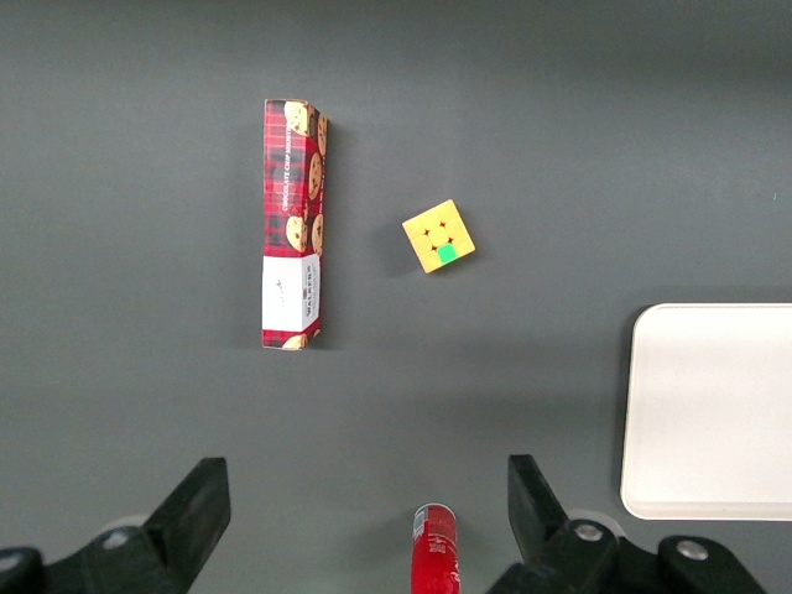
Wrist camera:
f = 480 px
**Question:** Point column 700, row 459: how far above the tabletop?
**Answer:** 0.000 metres.

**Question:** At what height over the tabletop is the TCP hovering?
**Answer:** 0.387 metres.

